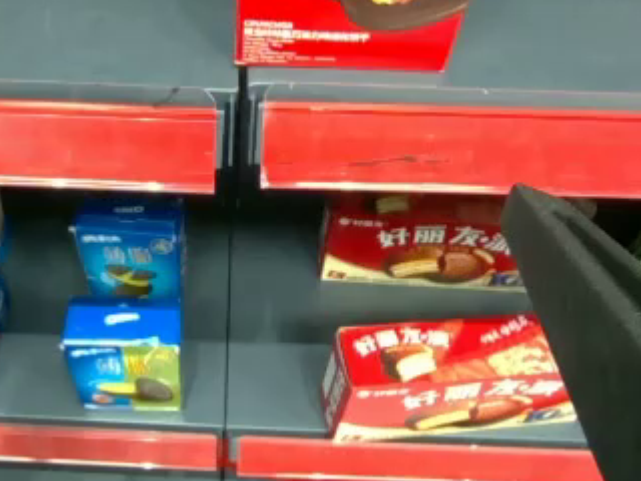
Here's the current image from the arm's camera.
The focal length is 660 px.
Query: Point <49, 433> vs point <589, 337>, which is nearer the lens? Answer in a sentence.
Result: In this photo, of point <49, 433> and point <589, 337>, the one closer to the camera is point <589, 337>.
Query: Which has more distance from the camera: point <309, 387> or point <639, 3>? Answer in a sentence.
Result: Between point <639, 3> and point <309, 387>, the one lying at greater depth is point <309, 387>.
Query: Can you tell how far point <139, 381> is from the camera? Answer in a sentence.
Result: Seen from the camera, point <139, 381> lies at a depth of 545 millimeters.
Query: Which is nearer to us in this shot, point <353, 27> or point <269, 445>? Answer in a sentence.
Result: In the depth comparison of point <353, 27> and point <269, 445>, the closer one is point <353, 27>.
